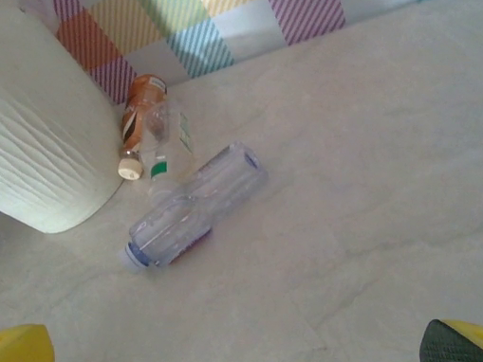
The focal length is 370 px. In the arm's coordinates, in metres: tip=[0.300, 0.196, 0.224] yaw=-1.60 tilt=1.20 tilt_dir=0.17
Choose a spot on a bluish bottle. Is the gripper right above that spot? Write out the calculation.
Bluish bottle: pixel (193, 214)
Spot straight below the gripper: below the image
Error right in the image ≈ -0.132 m
Error up in the image ≈ 0.201 m
Image right, in the arm's axes = (cos(yaw), sin(yaw)) = (cos(-1.60), sin(-1.60)) = (-0.029, -1.000)
Image up, in the arm's axes = (-sin(yaw), cos(yaw)) = (1.000, -0.029)
Move = error right · image right + error up · image up = -0.132 · (-0.029, -1.000) + 0.201 · (1.000, -0.029) = (0.205, 0.126) m
Target = tip + move = (0.300, 0.196) + (0.205, 0.126) = (0.505, 0.322) m
Length of the move = √(0.205² + 0.126²) = 0.241 m
Lined up (within 0.02 m)? 0.241 ≥ 0.02, so no
